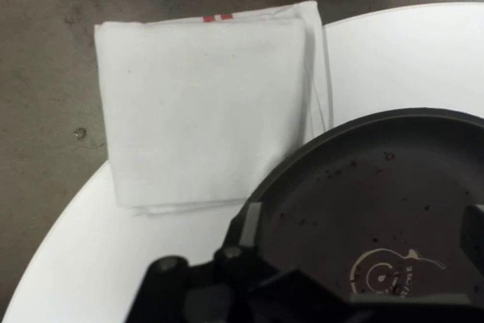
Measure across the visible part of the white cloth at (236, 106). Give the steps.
Actual size: about 17.5 cm
Edge pixels: (105, 120), (328, 97)
Size in the image = sqrt((328 - 105)^2 + (120 - 97)^2) = 224 px
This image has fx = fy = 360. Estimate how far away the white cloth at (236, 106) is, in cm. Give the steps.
Distance from the camera = focal length * actual size / size in the image = 360 * 17.5 / 224 = 28.1 cm
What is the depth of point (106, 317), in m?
0.31
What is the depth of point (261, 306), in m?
0.10
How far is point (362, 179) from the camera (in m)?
0.31
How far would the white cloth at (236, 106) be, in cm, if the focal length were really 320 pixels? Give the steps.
Distance from the camera = focal length * actual size / size in the image = 320 * 17.5 / 224 = 25.0 cm
